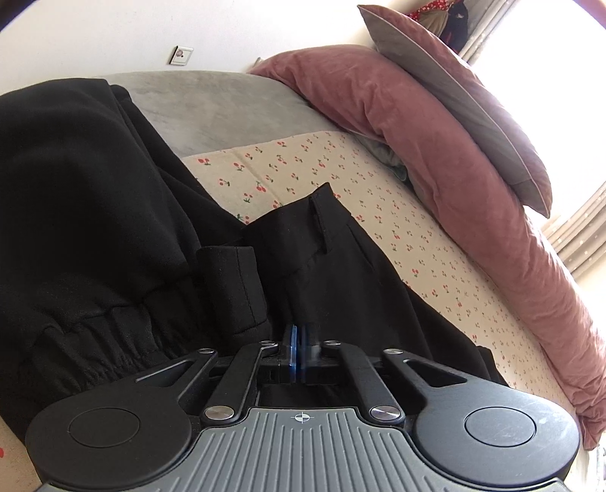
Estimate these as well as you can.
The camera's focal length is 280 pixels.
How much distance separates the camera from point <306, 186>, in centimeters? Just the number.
35.7

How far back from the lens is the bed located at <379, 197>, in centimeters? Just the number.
44.1

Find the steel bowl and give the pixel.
no steel bowl in view

